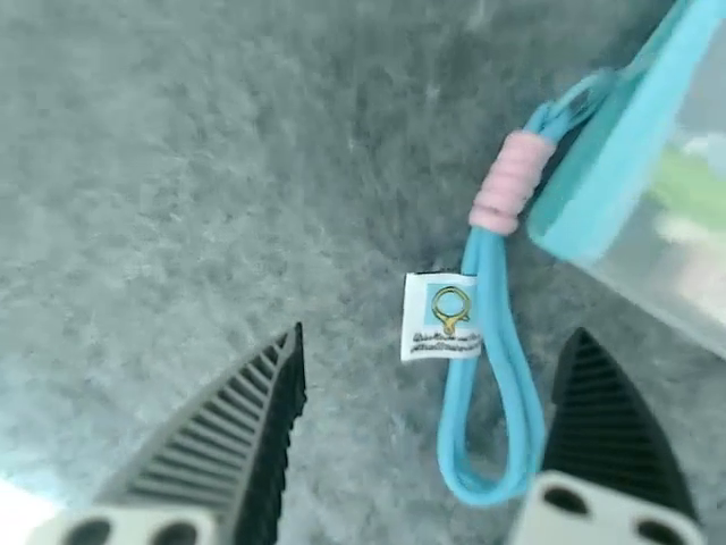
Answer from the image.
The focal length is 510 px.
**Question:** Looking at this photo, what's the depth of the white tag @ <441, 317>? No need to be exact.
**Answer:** 7 inches

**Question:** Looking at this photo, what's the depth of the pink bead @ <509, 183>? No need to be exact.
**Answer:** 6 inches

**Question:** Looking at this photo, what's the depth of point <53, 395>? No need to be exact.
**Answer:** 7 inches

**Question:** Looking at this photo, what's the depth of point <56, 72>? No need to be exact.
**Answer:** 6 inches

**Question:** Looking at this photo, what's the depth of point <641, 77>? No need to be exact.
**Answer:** 5 inches

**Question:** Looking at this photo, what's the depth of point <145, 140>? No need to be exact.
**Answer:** 6 inches

